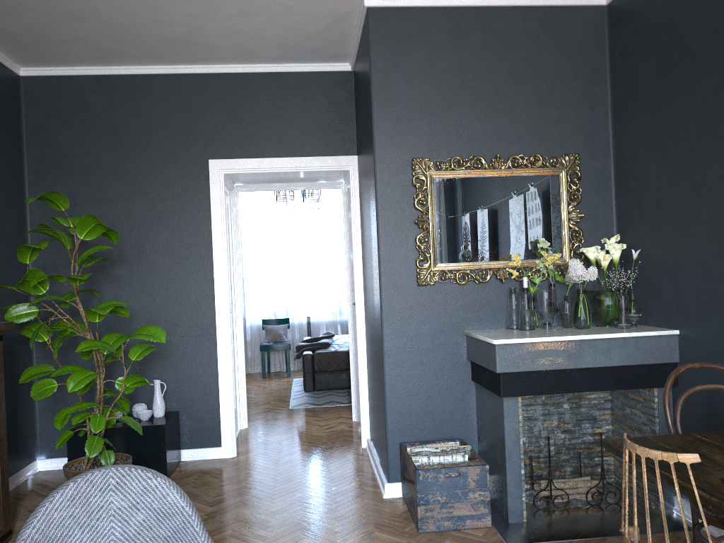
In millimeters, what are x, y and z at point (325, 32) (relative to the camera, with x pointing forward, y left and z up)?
(4251, 247, 1691)

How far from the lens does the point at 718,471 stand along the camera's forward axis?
1.77 meters

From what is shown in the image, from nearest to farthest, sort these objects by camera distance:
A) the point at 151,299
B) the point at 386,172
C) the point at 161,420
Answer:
the point at 386,172 → the point at 161,420 → the point at 151,299

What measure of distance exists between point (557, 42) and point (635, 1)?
475mm

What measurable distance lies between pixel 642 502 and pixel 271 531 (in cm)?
205

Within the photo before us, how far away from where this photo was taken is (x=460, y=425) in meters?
3.82

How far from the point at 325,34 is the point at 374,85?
0.80 metres

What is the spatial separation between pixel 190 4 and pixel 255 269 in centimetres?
582

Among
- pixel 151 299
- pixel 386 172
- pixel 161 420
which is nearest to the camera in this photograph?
pixel 386 172

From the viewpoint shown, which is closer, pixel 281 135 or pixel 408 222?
pixel 408 222

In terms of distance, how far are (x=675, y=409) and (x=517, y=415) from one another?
3.21ft

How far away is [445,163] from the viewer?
379 cm

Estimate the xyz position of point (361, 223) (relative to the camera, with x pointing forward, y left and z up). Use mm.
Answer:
(4773, 3, 440)

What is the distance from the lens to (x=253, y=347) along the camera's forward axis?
9295mm

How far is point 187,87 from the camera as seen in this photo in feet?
15.7

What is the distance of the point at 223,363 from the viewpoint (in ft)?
15.7

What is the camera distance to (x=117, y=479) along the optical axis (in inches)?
69.1

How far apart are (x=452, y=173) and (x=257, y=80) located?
6.36 feet

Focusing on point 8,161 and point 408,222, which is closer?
point 408,222

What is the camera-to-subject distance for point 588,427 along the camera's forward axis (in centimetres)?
384

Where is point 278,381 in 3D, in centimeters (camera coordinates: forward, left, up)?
(842, 112, -134)

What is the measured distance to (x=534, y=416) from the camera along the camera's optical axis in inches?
150

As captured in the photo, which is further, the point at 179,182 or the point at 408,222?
the point at 179,182
